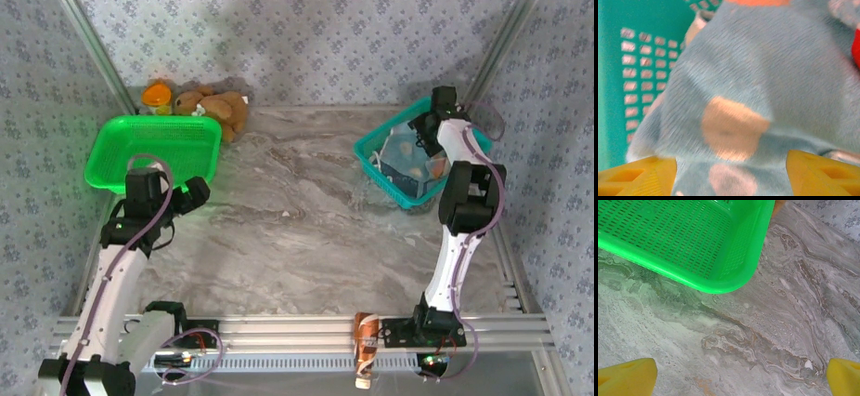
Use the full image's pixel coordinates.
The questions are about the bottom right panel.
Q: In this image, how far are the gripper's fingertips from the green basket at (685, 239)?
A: 281 millimetres
